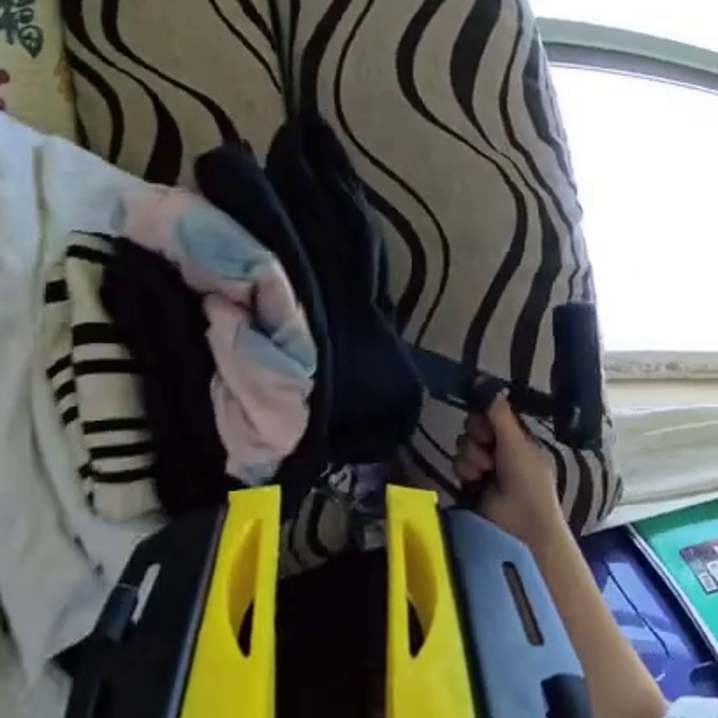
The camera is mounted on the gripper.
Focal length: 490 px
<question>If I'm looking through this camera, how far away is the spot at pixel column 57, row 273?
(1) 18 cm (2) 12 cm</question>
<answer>1</answer>
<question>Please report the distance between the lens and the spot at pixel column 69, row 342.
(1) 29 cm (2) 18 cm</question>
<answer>2</answer>
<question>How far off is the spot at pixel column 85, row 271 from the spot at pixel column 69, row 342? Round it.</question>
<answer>3 cm.</answer>
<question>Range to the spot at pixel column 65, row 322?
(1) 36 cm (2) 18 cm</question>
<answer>2</answer>
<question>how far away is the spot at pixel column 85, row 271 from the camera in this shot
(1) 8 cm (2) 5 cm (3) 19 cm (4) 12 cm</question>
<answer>3</answer>
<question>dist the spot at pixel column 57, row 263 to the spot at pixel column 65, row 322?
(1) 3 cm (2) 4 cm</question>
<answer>1</answer>
